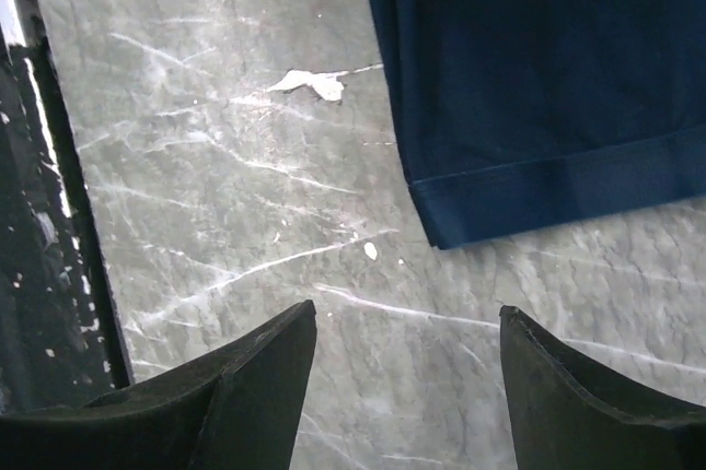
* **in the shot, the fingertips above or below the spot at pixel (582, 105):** below
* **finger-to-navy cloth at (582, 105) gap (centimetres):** 13.0
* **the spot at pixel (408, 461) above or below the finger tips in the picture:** below
